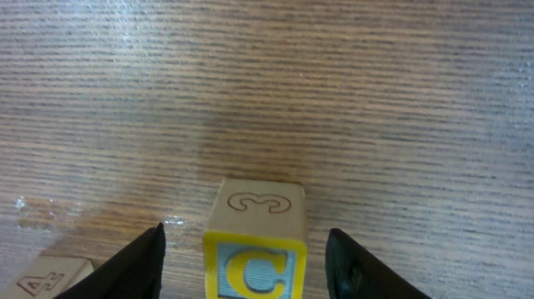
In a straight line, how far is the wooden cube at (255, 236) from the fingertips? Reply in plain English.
The wooden cube at (255, 236) sits 0.6 in from the gripper's fingertips.
